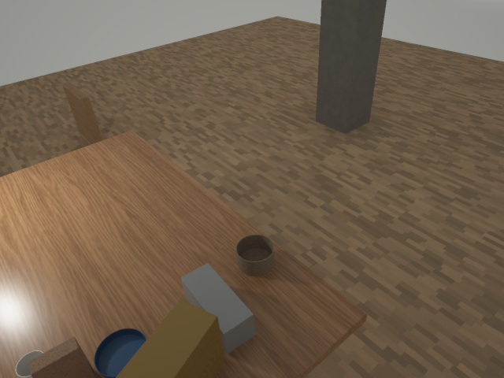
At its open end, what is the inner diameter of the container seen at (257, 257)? 9.4 centimeters
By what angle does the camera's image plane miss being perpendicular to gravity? 54°
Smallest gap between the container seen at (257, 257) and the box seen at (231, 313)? 7.8 centimeters
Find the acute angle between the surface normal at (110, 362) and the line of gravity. 0°
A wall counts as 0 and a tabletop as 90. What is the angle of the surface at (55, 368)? 0°
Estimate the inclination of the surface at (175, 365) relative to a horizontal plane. 0°
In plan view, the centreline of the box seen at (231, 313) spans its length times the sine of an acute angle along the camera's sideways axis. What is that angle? 34°
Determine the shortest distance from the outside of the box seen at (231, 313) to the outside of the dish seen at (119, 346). 12.1 centimeters
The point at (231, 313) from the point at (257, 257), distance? 23.4 centimeters
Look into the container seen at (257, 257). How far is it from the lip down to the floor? 4.9 centimeters
